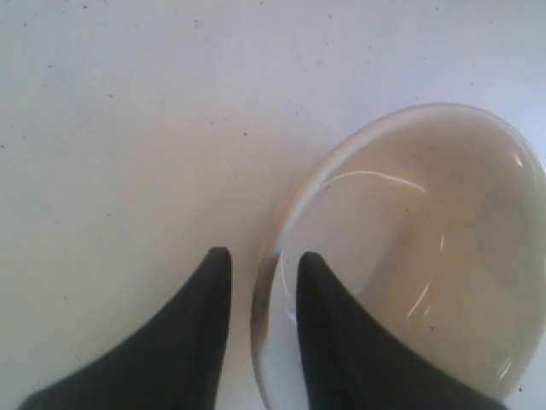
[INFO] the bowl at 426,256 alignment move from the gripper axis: right: 68 millimetres and down: 20 millimetres
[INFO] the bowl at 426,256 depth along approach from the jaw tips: 59 millimetres
